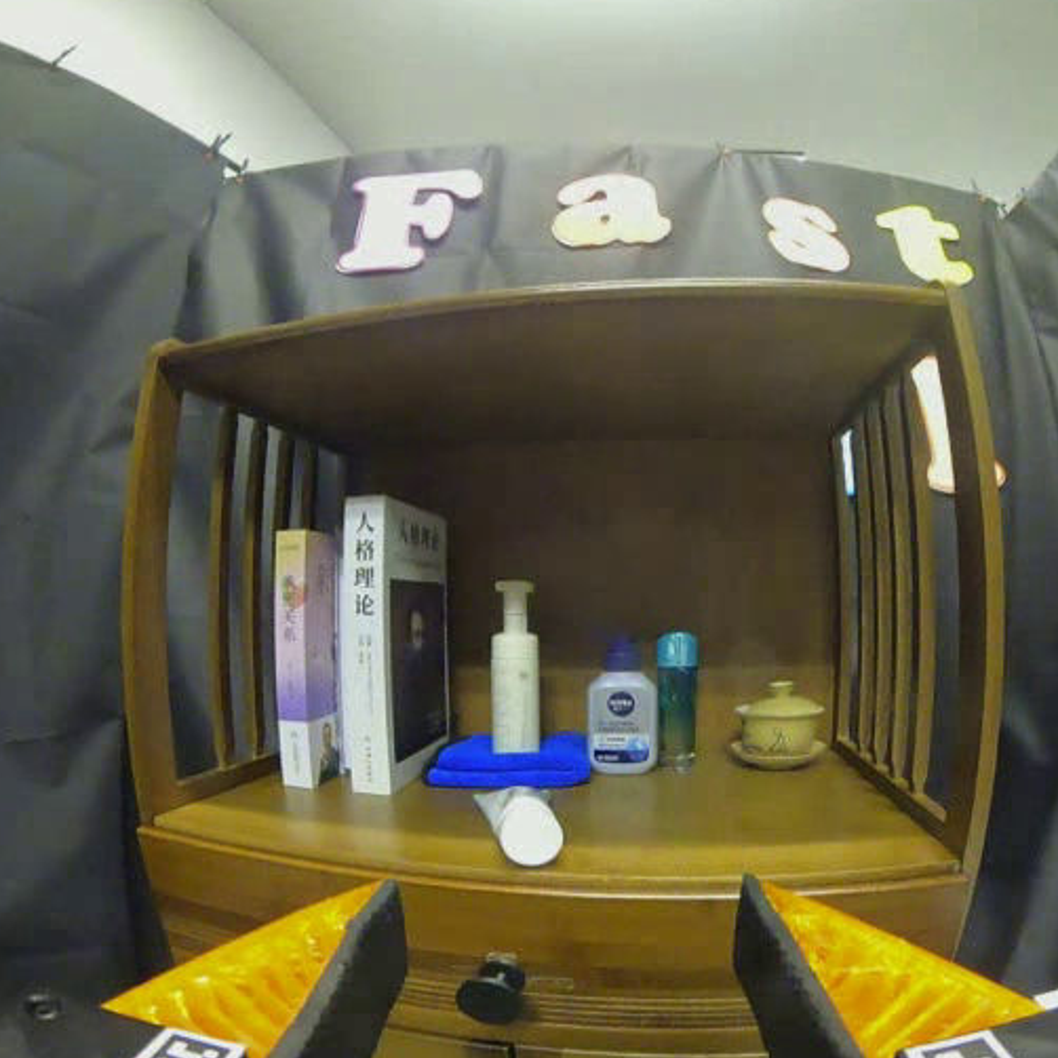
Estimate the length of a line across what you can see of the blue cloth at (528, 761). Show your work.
Real size ~ 13.0 cm
Endpoints: (432, 764), (588, 760)
Apparent size = sqrt((588 - 432)**2 + (764 - 760)**2) = 156 px
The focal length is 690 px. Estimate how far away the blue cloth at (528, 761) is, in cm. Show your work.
Depth = focal length * real size / apparent size = 690 * 13.0 / 156 = 57.5 cm
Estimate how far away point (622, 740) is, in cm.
59.1
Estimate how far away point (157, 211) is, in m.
0.920
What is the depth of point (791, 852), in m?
0.385
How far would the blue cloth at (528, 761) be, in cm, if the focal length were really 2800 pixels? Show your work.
Depth = focal length * real size / apparent size = 2800 * 13.0 / 156 = 233.3 cm
